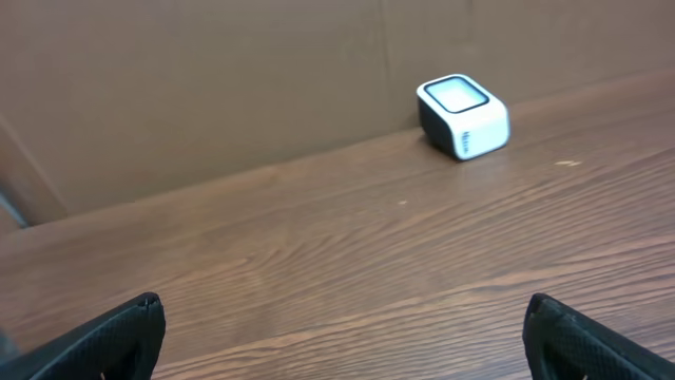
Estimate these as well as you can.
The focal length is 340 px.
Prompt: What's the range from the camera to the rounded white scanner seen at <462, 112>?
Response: about 474 mm

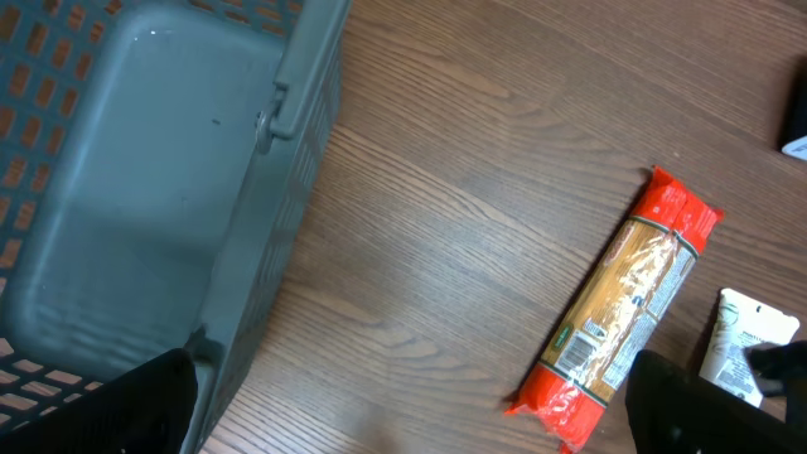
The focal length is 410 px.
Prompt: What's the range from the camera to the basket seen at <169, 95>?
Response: about 414 mm

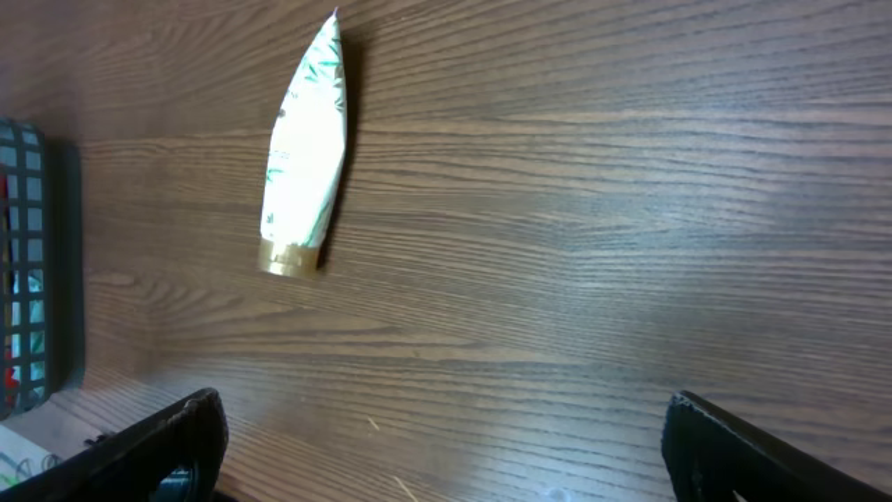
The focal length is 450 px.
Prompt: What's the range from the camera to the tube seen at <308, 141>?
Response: about 357 mm

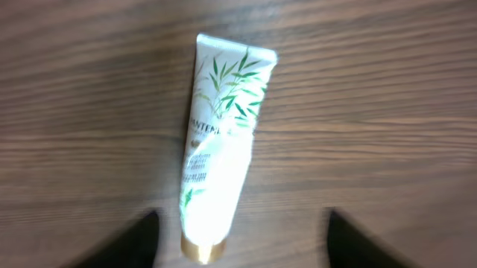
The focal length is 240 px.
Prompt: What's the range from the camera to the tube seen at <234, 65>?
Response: about 184 mm

